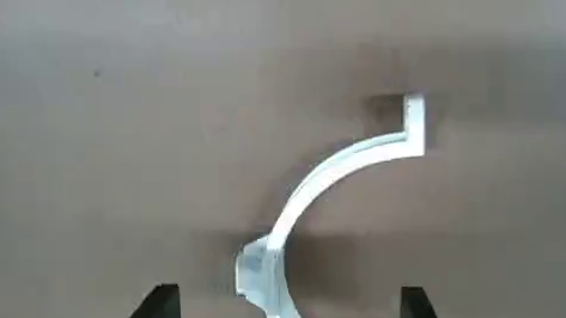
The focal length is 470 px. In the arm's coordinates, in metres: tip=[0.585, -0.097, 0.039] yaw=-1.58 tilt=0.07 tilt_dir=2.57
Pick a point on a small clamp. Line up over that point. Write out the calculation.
Small clamp: at (275, 277)
Where the gripper would land: (302, 253)
Gap right in the picture ≈ -0.011 m
Gap up in the picture ≈ -0.007 m
Picture right, in the arm's axes = (cos(yaw), sin(yaw)) = (cos(-1.58), sin(-1.58)) = (-0.009, -1.000)
Picture up, in the arm's axes = (-sin(yaw), cos(yaw)) = (1.000, -0.009)
Move = gap right × picture right + gap up × picture up = -0.011 × (-0.009, -1.000) + (-0.007) × (1.000, -0.009) = (-0.007, 0.011) m
New position = tip + move = (0.585, -0.097) + (-0.007, 0.011) = (0.578, -0.086) m
Distance to move = √((-0.007)² + 0.011²) = 0.013 m
Lined up already (within 0.02 m)? 0.013 < 0.02, so yes
